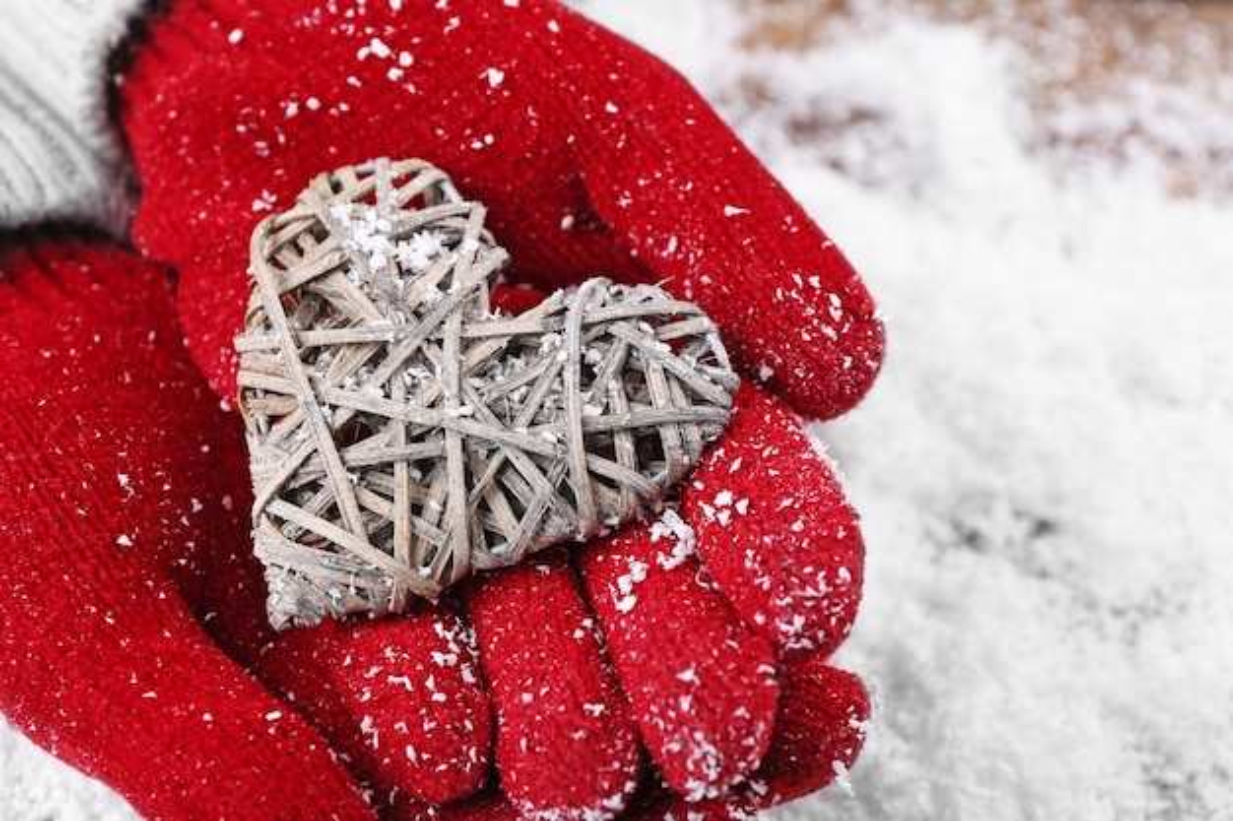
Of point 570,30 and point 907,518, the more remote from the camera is point 907,518.
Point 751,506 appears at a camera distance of 13.1 inches.
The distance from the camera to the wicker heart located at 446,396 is 13.4 inches.
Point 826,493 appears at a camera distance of 13.1 inches.
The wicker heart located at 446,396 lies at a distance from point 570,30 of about 3.7 inches.
